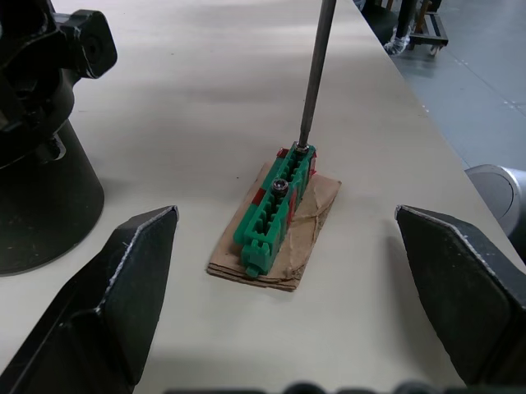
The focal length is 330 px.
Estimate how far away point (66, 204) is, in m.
0.095
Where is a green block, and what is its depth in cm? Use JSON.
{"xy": [261, 229], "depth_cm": 9.5}
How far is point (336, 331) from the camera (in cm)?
8.7
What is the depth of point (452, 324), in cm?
7.2
